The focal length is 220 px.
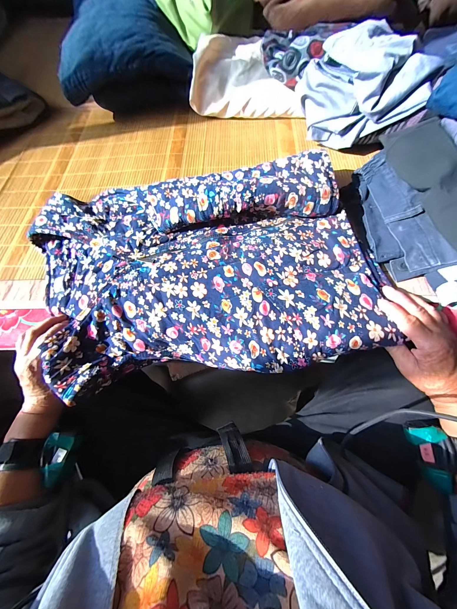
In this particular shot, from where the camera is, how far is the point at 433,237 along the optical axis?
317 millimetres

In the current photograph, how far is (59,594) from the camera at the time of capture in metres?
0.168

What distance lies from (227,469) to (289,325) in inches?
8.11

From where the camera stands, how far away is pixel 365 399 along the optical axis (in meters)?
0.342

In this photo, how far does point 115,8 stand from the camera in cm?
50.5

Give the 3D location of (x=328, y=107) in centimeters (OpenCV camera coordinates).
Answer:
(19.0, -37.5, 41.3)

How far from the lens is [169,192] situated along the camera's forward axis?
1.212 ft

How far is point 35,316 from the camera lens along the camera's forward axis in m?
0.364

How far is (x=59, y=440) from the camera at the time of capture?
1.027 feet

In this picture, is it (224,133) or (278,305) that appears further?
(224,133)

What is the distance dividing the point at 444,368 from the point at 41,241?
0.645 metres

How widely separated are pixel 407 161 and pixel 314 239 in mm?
173

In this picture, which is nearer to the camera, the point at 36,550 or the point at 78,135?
the point at 36,550

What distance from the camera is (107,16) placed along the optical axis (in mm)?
490

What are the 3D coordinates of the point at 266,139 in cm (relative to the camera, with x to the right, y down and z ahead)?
(8.8, -37.8, 49.7)

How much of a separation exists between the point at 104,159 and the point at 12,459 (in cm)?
57.6

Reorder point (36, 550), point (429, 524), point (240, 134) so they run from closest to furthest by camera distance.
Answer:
1. point (36, 550)
2. point (429, 524)
3. point (240, 134)

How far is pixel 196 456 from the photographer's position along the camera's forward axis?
30.9 cm

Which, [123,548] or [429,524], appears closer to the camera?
[123,548]

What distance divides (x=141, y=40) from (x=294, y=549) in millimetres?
836

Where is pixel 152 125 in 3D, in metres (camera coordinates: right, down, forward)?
(-0.190, -0.449, 0.544)

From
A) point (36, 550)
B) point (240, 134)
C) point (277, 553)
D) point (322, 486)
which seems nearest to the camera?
point (277, 553)

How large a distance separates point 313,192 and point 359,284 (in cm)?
15.8
